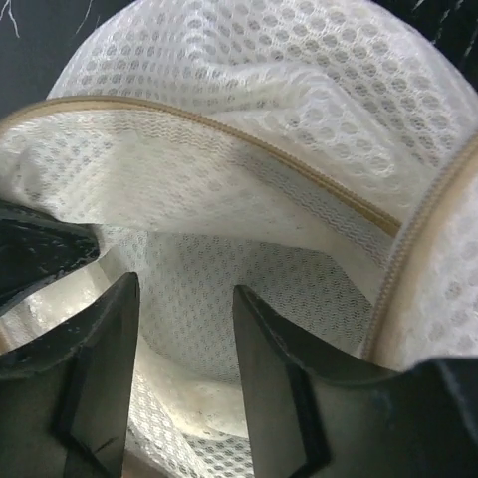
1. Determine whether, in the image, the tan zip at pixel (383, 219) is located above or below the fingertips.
above
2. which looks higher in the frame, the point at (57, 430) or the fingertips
the fingertips
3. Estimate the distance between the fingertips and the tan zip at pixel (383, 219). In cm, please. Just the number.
8.0
